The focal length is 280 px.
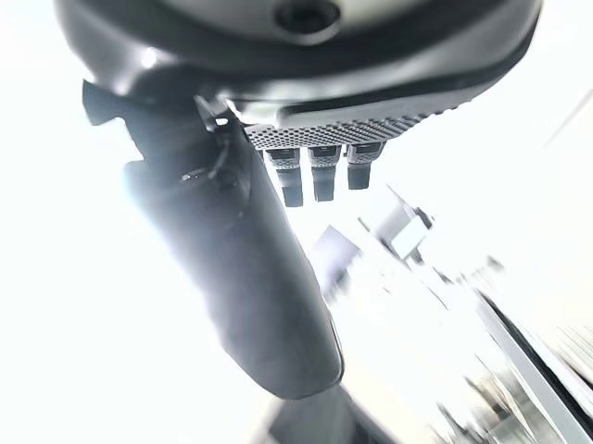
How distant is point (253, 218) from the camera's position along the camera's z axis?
0.202ft

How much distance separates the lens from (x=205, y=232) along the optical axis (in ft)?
0.20

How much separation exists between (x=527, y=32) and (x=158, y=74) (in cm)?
6.2

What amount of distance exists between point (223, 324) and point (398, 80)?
0.217 feet

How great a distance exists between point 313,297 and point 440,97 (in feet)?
0.18

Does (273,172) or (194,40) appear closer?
(194,40)

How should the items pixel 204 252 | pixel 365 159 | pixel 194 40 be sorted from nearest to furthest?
1. pixel 194 40
2. pixel 204 252
3. pixel 365 159

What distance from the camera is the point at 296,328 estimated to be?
0.07 m

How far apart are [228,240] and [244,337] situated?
1.11 inches

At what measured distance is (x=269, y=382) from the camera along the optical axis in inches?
3.17

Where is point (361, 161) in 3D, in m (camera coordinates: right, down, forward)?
(0.036, -0.037, 0.149)

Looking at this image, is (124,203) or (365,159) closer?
(124,203)

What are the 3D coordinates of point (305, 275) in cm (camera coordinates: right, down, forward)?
(0.3, 1.2, 7.4)

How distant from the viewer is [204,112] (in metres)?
0.05

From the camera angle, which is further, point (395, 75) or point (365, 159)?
point (365, 159)

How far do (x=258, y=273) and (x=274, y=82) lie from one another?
1.57 inches

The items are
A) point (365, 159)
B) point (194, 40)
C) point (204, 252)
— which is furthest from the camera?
point (365, 159)

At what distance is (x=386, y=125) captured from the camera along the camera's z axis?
2.83 inches

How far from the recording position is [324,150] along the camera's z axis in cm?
13.3

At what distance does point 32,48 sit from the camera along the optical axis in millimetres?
290

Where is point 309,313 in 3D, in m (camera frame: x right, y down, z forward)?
(0.004, 0.022, 0.075)

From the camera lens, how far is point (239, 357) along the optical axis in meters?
0.08
